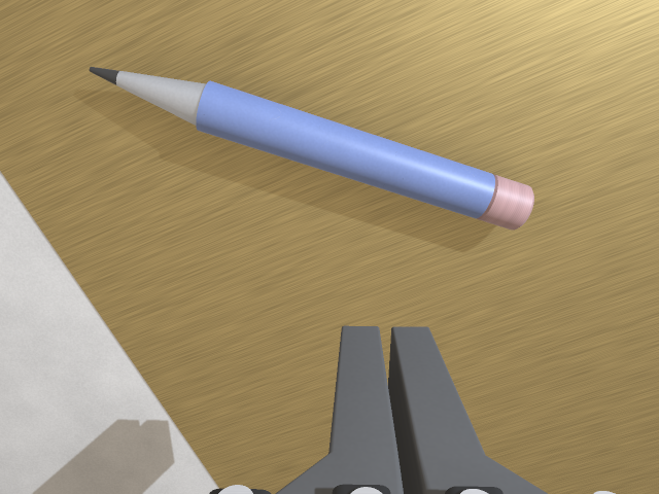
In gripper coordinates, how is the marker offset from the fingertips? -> left by 0.011 metres, then up by 0.035 metres, then forward by 0.055 metres
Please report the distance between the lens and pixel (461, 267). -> 0.166 metres
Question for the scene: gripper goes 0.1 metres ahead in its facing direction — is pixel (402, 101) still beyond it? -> nope
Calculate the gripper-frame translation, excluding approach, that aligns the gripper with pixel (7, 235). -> left by 0.122 metres, then up by 0.002 metres
